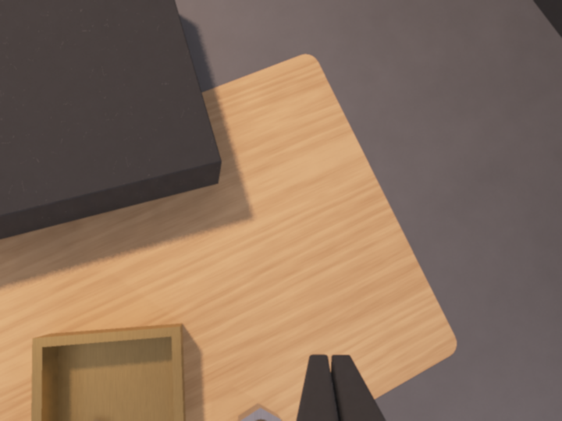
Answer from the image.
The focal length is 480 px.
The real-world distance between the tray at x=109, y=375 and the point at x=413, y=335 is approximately 252 millimeters.
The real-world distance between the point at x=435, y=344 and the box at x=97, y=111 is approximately 333 millimeters.
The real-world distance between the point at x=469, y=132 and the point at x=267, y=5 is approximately 226 millimeters.
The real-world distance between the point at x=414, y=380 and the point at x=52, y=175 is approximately 329 millimeters.
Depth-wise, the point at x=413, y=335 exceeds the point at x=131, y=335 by 76 millimeters.
